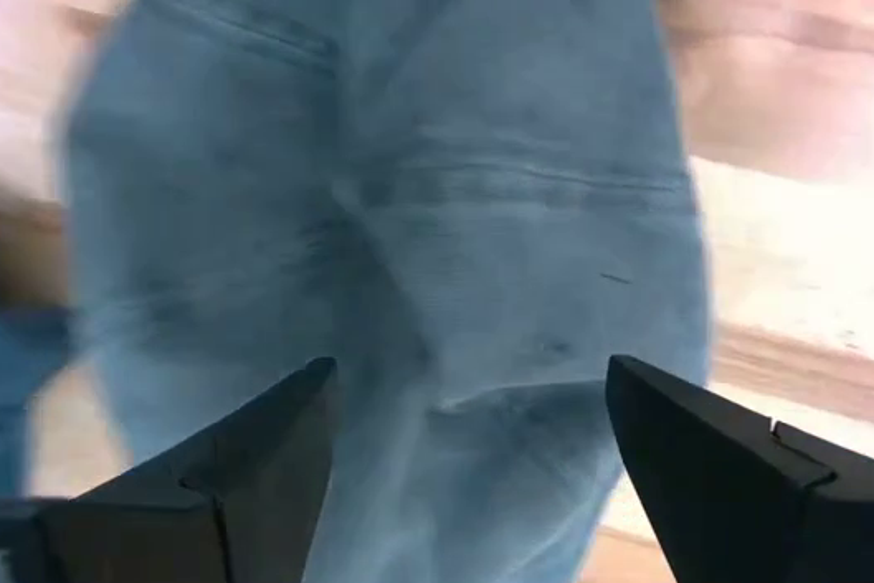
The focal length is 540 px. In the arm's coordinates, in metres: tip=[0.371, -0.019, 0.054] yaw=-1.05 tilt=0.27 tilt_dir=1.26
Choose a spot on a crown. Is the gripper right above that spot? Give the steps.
Crown: pixel (403, 215)
Going straight down, the gripper lands at: (501, 331)
Offset right in the picture ≈ -0.027 m
Offset up in the picture ≈ 0.033 m
Picture right, in the arm's axes = (cos(yaw), sin(yaw)) = (cos(-1.05), sin(-1.05)) = (0.498, -0.867)
Picture up, in the arm's axes = (-sin(yaw), cos(yaw)) = (0.867, 0.498)
Move = offset right · picture right + offset up · picture up = -0.027 · (0.498, -0.867) + 0.033 · (0.867, 0.498) = (0.015, 0.040) m
Goal = tip + move = (0.371, -0.019) + (0.015, 0.040) = (0.386, 0.021) m
Distance to move = √(0.015² + 0.040²) = 0.043 m
Lined up (within 0.02 m)? 0.043 ≥ 0.02, so no
